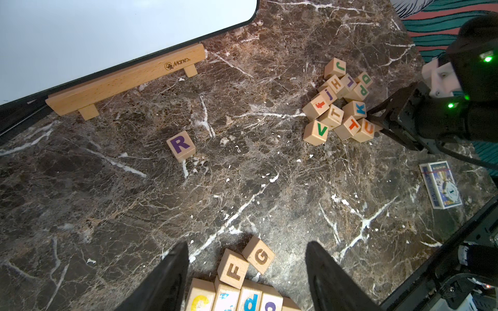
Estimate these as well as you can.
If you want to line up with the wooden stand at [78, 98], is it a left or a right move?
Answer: left
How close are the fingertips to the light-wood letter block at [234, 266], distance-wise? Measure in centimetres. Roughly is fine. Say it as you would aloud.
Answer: fifteen centimetres
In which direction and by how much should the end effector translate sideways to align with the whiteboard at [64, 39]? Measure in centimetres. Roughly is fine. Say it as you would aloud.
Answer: eighteen centimetres left
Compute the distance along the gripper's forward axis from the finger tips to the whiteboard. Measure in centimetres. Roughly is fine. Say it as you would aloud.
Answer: fifteen centimetres
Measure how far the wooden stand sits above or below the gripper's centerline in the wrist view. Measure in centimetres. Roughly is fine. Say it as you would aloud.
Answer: five centimetres up
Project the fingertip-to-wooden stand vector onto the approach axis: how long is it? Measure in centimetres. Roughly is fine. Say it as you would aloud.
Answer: fourteen centimetres
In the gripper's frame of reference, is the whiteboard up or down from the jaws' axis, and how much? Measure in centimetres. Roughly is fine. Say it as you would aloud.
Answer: ten centimetres up
